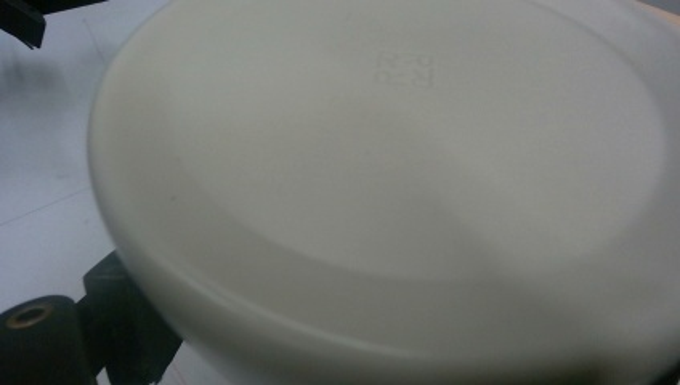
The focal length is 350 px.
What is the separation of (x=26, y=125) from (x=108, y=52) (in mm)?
94

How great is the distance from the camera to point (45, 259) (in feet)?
0.59

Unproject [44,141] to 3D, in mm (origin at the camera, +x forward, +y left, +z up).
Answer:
(235, 201, 34)

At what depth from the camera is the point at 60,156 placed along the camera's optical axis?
0.744ft

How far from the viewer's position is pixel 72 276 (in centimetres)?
17.6

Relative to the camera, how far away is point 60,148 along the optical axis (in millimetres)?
232

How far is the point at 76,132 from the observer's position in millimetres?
241

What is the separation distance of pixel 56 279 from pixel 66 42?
0.25 m

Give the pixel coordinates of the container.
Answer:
[385,183]

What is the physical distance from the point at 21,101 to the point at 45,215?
0.13 m

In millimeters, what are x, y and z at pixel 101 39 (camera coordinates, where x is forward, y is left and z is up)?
(312, 214, 138)

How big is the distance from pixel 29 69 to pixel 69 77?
3.9 cm

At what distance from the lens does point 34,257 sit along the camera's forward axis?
182 millimetres

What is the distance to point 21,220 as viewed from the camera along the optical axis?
196 mm

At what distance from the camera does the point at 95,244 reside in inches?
7.34
